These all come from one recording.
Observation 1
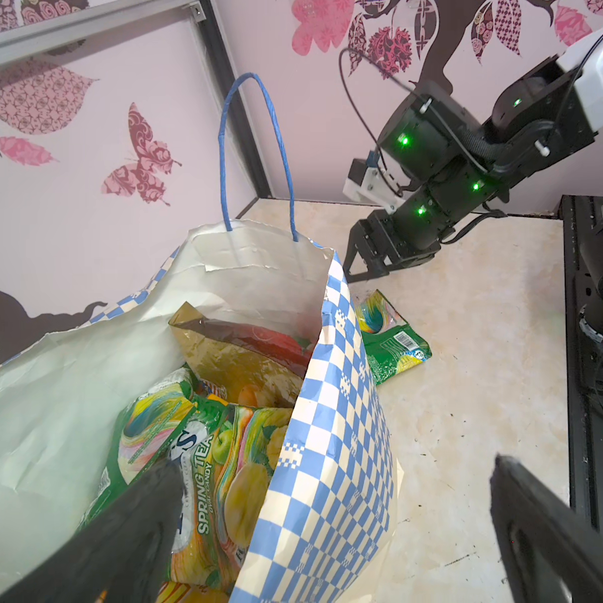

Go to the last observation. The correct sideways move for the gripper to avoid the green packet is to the left.
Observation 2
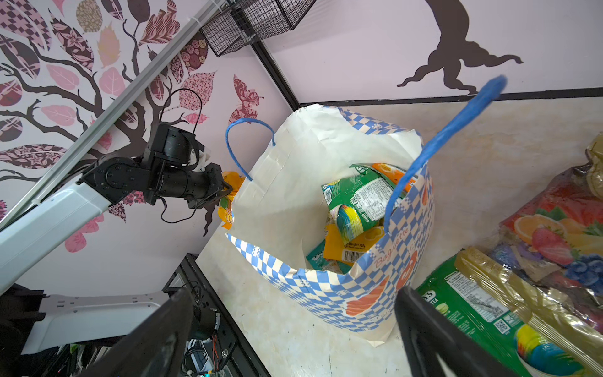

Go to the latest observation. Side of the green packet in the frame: right.
